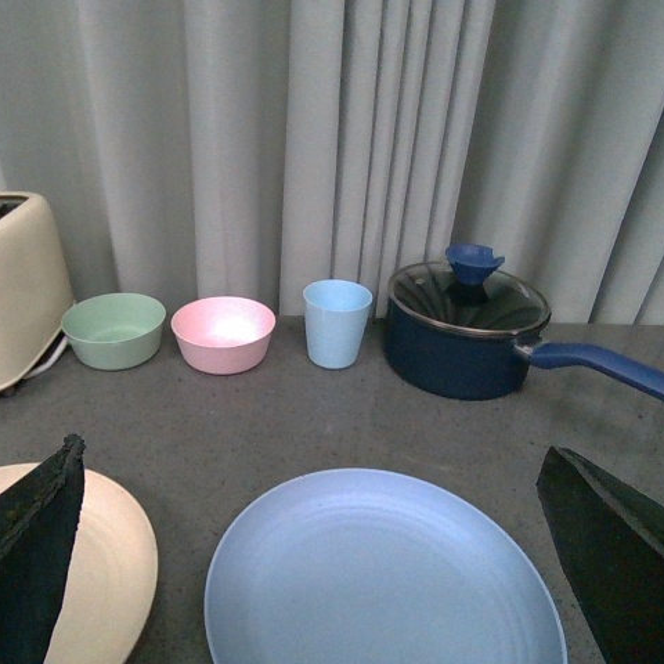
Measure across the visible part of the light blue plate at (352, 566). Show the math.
Actual size: about 22.0 cm
Edge pixels: (210, 566), (533, 566)
Apparent size = 533 - 210 = 323 px
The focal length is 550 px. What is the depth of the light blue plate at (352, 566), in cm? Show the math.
Depth = focal length * actual size / apparent size = 550 * 22.0 / 323 = 37.5 cm
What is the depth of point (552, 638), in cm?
33.3
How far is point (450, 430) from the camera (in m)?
0.54
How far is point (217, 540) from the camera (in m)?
0.42
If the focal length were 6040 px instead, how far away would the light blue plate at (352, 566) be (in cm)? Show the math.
Depth = focal length * actual size / apparent size = 6040 * 22.0 / 323 = 411.4 cm
